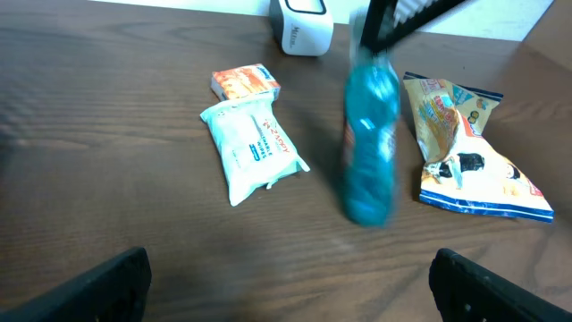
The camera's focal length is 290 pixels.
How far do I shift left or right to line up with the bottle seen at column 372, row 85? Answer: Right: 2.5 inches.
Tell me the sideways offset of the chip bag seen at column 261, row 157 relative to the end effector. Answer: Left: 1.0 inches.
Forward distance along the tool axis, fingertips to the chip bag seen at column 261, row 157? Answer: Roughly 7.2 inches.
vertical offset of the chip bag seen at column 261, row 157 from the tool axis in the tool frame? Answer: Down: 1.9 inches.
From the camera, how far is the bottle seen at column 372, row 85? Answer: Roughly 8.5 inches.
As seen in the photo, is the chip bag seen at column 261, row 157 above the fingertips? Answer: Yes.
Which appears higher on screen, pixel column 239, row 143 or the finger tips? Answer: Pixel column 239, row 143.
